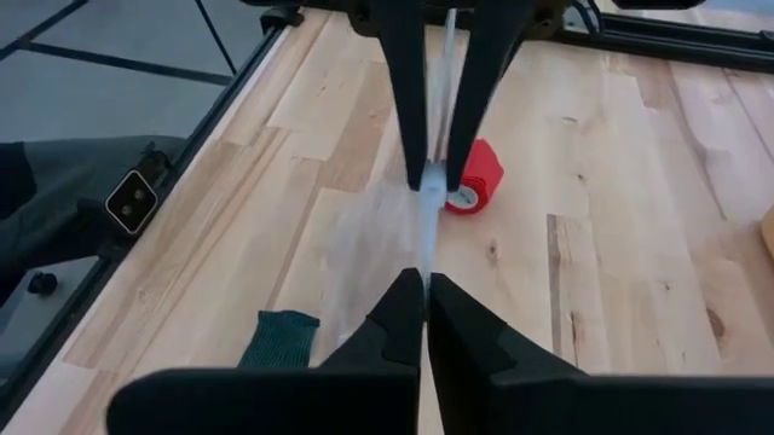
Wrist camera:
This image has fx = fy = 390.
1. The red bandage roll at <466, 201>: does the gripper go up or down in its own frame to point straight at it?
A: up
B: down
B
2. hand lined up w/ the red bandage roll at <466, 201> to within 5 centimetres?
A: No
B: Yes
A
